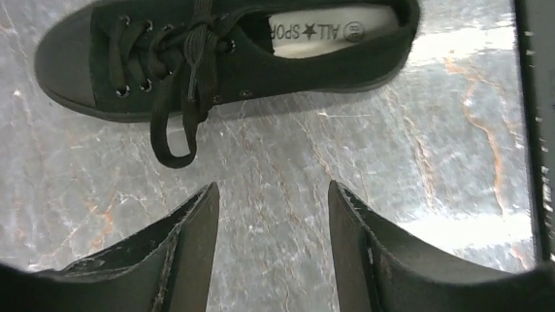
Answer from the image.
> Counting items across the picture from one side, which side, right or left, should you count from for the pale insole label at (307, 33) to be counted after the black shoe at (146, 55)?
left
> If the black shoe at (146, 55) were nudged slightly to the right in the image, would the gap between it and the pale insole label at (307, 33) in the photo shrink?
yes
